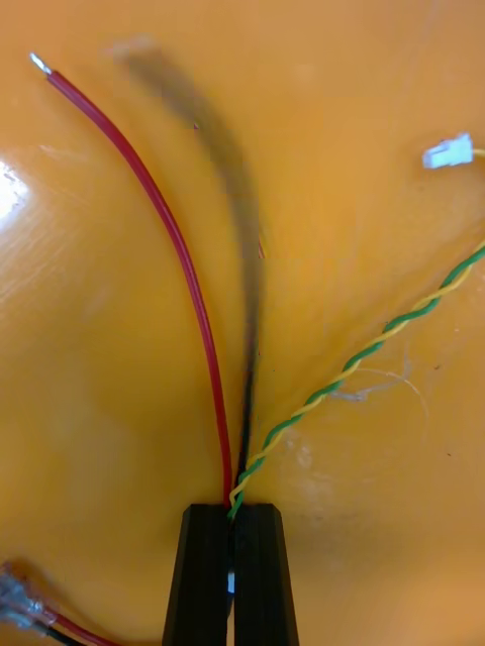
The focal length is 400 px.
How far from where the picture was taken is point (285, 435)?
0.092m

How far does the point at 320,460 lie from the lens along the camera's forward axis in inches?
3.71

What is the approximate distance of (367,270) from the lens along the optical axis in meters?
0.076

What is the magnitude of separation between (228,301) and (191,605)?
0.198ft

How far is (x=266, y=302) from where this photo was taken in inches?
3.13

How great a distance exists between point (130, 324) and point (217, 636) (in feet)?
0.201

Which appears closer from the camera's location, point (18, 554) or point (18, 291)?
point (18, 291)

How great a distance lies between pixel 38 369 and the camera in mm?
87

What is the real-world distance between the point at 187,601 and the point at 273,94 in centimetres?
9.5

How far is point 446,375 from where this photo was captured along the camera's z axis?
3.30 inches

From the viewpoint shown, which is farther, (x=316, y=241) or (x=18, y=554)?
(x=18, y=554)

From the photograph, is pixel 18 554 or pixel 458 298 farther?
pixel 18 554

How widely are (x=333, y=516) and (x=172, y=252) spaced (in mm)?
77

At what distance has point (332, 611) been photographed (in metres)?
0.117

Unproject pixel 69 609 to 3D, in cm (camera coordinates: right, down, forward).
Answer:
(-5.0, 8.7, 12.0)

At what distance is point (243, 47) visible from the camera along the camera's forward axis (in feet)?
0.201

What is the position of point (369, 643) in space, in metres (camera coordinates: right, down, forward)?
(0.042, 0.099, 0.122)

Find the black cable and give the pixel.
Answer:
[243, 251]
